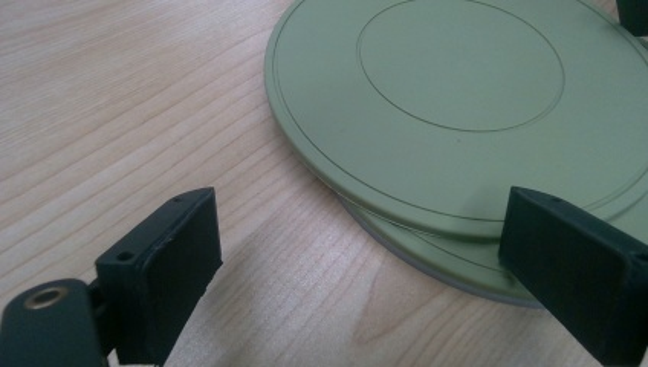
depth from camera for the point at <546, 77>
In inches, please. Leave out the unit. 4.7
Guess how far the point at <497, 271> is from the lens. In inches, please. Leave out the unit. 3.7
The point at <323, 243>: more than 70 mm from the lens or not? Yes
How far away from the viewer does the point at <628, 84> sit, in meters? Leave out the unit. 0.115
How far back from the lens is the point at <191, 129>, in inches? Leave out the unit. 5.4
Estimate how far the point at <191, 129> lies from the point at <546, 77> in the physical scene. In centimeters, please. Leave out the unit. 13.8
